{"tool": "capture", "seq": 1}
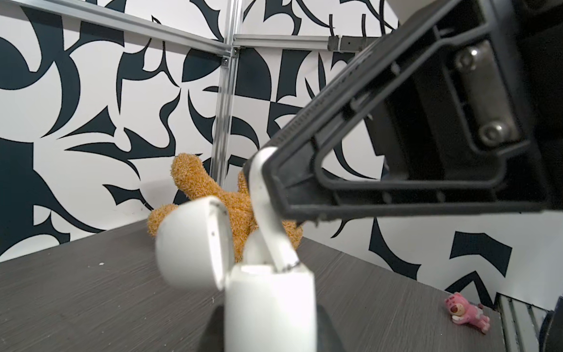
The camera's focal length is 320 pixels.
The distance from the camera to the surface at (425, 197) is 4 inches.
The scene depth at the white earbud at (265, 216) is 3 inches.
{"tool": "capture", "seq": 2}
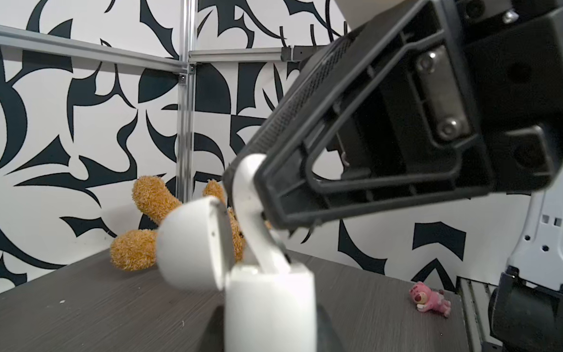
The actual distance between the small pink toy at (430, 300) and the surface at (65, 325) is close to 23 inches.
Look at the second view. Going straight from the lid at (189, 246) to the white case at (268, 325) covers 1 inch.
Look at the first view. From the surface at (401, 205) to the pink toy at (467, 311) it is 23 inches.
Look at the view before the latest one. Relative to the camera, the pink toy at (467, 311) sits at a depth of 22 inches.
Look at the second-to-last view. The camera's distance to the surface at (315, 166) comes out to 3 inches.
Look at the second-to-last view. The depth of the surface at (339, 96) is 3 inches.
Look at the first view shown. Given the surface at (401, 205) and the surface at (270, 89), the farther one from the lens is the surface at (270, 89).
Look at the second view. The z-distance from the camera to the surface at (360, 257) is 31 inches.
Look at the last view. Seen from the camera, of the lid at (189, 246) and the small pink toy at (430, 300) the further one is the small pink toy.
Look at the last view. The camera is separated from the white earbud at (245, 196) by 3 inches.
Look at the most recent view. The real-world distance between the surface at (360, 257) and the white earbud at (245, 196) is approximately 29 inches.
